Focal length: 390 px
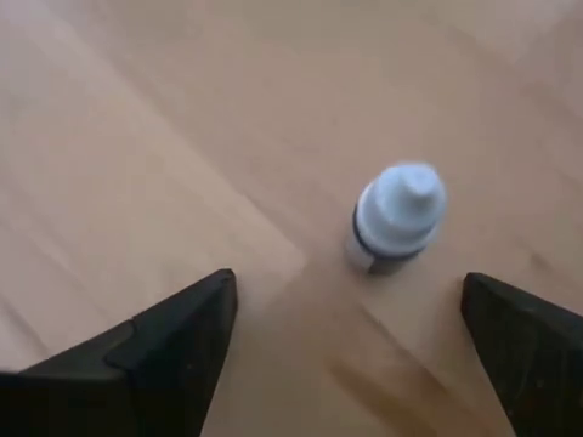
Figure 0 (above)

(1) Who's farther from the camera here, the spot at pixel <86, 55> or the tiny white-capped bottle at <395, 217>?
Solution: The spot at pixel <86, 55>.
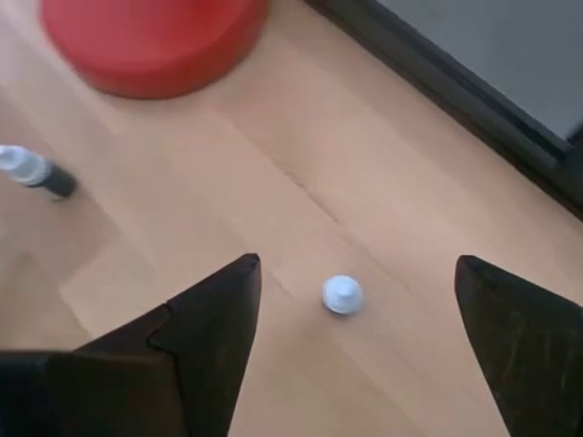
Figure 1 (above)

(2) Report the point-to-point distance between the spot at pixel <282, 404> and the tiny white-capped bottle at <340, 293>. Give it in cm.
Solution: Somewhere around 6.6 centimeters.
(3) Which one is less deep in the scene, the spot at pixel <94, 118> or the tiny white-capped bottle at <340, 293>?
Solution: The tiny white-capped bottle at <340, 293> is in front.
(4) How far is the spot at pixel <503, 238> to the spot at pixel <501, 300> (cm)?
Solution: About 15.5 centimeters apart.
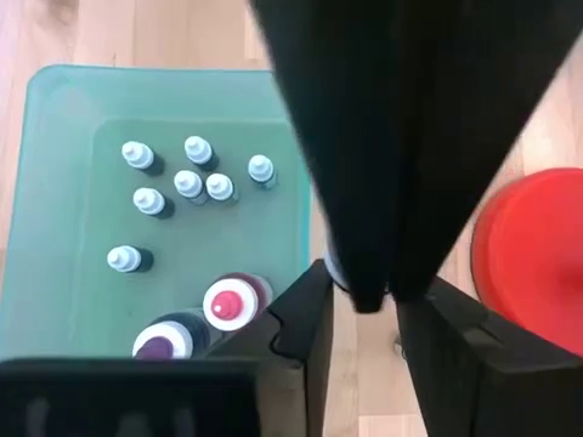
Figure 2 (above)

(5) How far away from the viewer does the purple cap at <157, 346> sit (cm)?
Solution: The depth is 20.5 centimeters.
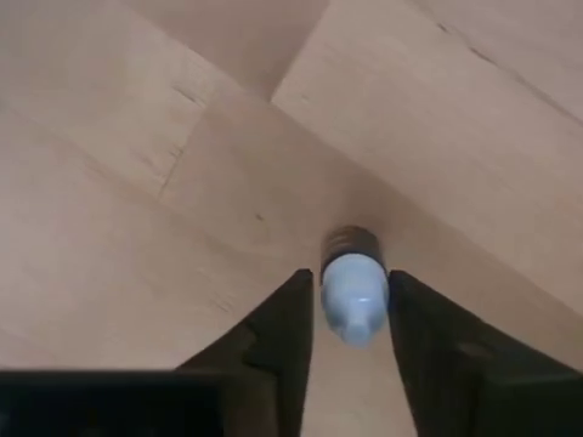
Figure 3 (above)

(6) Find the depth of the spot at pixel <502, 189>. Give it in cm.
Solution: About 11.9 centimeters from the camera.
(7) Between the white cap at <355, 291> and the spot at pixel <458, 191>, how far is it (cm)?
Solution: Roughly 5.1 centimeters in a straight line.
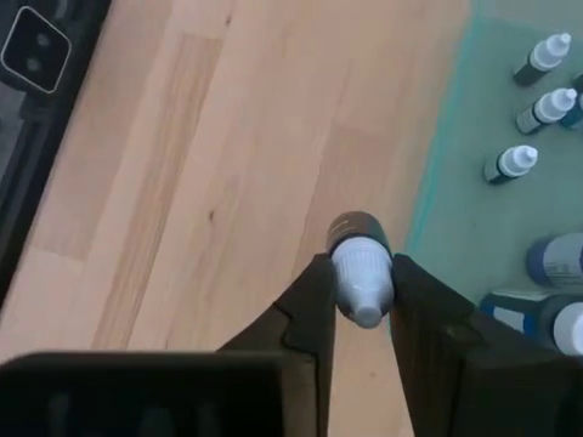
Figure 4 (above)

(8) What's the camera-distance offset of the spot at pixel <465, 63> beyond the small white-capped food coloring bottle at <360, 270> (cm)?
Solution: Roughly 18.3 centimeters.
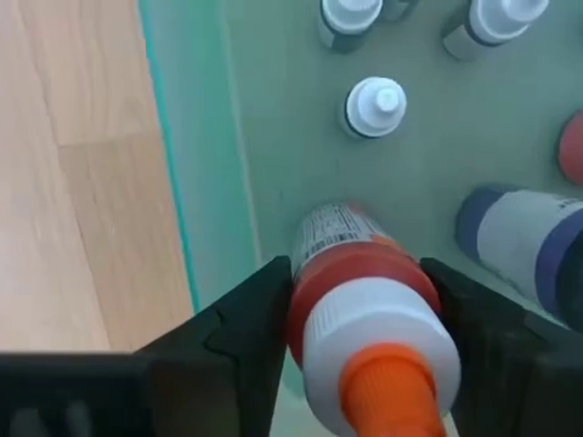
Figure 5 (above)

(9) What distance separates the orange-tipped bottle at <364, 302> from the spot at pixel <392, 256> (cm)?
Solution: I'd say 1.8 centimeters.
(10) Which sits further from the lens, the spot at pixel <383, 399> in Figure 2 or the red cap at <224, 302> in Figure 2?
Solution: The spot at pixel <383, 399> in Figure 2 is farther.
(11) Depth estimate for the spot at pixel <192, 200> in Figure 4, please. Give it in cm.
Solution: It's about 28.2 centimeters away.
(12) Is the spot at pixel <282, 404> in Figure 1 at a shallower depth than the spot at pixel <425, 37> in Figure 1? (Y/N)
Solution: Y.
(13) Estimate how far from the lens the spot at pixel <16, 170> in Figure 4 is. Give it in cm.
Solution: Looks like 29.3 centimeters.
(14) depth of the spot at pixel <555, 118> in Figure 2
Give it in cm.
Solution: 32.1 centimeters, roughly.
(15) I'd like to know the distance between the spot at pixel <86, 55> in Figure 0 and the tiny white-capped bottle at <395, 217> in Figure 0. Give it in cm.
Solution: Estimated: 12.1 centimeters.
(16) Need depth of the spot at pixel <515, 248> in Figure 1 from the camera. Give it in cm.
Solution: Roughly 21.4 centimeters.
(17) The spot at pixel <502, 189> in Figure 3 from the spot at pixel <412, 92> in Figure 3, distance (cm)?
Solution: Approximately 4.2 centimeters.
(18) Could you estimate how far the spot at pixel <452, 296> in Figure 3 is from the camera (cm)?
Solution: 7.9 centimeters from the camera.
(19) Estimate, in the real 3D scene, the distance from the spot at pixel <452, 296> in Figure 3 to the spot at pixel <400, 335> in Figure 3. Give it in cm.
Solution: About 2.7 centimeters, straight-line.
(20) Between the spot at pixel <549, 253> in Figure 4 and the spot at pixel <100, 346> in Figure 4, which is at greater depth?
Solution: The spot at pixel <100, 346> in Figure 4, by depth.
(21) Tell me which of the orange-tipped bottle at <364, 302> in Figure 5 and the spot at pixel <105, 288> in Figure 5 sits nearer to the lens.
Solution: The orange-tipped bottle at <364, 302> in Figure 5 is nearer the lens.
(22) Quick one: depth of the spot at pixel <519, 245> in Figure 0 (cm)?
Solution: About 11.1 centimeters.
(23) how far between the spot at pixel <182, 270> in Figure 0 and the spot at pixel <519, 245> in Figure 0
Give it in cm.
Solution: Estimated: 9.8 centimeters.
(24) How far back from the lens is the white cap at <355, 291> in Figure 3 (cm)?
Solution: The camera is 9.8 centimeters from the white cap at <355, 291> in Figure 3.
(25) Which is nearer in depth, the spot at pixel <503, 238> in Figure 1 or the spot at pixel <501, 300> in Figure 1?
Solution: The spot at pixel <501, 300> in Figure 1 sits closer.
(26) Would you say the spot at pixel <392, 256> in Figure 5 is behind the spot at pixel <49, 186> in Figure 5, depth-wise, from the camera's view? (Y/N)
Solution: N.
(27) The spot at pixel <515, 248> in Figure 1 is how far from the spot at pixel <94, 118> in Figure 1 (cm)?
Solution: ~27.5 centimeters
